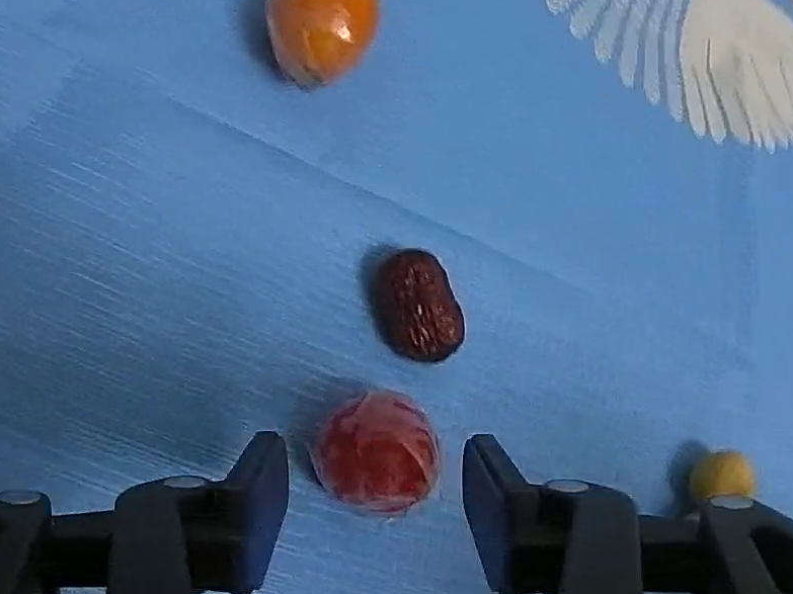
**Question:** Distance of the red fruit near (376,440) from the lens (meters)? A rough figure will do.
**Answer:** 0.19 meters.

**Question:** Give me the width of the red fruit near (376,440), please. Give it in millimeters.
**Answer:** 33 millimeters.

